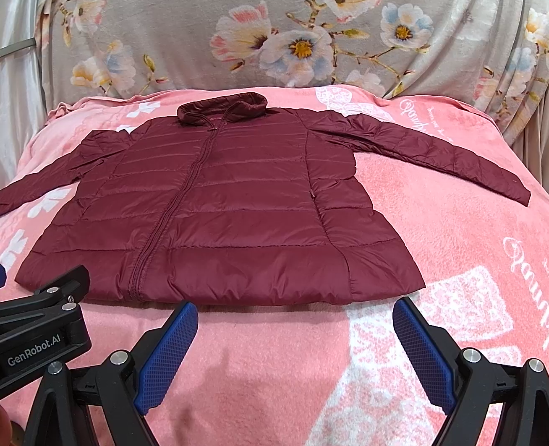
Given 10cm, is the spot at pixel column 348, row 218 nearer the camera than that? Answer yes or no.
no
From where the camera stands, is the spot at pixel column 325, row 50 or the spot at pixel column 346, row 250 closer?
the spot at pixel column 346, row 250
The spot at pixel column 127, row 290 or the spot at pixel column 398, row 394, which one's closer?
the spot at pixel column 398, row 394
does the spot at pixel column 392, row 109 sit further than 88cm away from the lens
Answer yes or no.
no
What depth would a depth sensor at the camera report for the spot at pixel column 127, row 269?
21.4cm
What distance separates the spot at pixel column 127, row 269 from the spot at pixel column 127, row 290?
2.3cm
